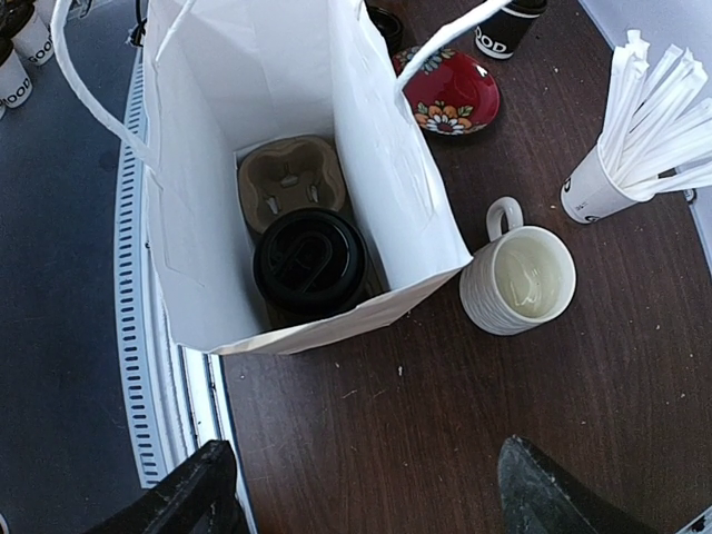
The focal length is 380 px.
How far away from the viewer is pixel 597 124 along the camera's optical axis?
0.466 meters

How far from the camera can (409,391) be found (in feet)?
1.214

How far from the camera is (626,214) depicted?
0.431 meters

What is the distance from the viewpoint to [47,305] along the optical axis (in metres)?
0.370

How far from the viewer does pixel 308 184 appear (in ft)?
1.375

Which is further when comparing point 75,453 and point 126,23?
point 126,23

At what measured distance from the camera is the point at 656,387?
0.374 meters

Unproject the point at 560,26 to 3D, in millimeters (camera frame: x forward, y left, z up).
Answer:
(520, -356, 427)

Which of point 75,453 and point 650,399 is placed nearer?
point 75,453

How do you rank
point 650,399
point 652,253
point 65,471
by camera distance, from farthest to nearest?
point 652,253 > point 650,399 > point 65,471

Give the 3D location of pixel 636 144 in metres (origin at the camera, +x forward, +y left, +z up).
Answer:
(0.317, -0.296, 0.129)

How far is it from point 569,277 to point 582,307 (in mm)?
108

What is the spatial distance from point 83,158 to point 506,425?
64.1 centimetres

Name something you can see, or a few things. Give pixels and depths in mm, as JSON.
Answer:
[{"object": "cardboard carrier", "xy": [292, 178], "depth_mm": 417}]

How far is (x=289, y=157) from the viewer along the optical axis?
0.392m

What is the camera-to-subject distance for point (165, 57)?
0.164m

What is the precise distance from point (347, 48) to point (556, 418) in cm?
41.5

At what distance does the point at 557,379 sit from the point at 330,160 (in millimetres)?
350
